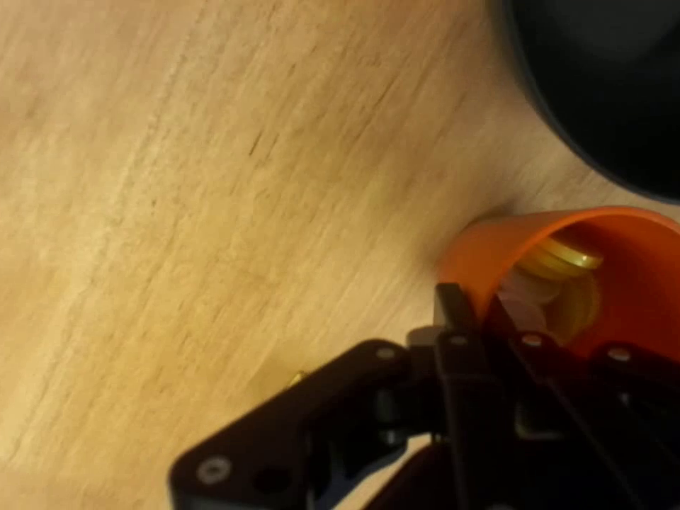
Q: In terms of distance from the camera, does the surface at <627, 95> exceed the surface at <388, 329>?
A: No
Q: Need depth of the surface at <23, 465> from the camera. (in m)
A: 0.268
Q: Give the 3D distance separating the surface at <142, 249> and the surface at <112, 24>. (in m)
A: 0.088
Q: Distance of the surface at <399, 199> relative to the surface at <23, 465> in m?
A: 0.229
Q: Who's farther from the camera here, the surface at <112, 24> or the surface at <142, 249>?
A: surface at <142, 249>
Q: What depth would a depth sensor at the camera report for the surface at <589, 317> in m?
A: 0.204
